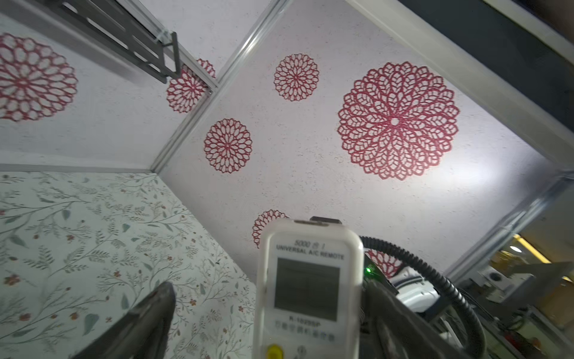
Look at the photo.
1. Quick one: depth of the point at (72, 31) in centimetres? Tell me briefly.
About 39.4cm from the camera.
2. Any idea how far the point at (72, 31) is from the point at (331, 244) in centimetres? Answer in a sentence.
The distance is about 59.5cm.
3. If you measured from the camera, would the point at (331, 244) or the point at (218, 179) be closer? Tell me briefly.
Closer: the point at (331, 244)
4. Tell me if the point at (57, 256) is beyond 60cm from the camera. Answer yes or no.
No.
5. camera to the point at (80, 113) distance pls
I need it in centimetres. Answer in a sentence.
It's 50.6cm away.
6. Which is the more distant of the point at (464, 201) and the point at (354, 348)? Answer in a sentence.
The point at (464, 201) is more distant.
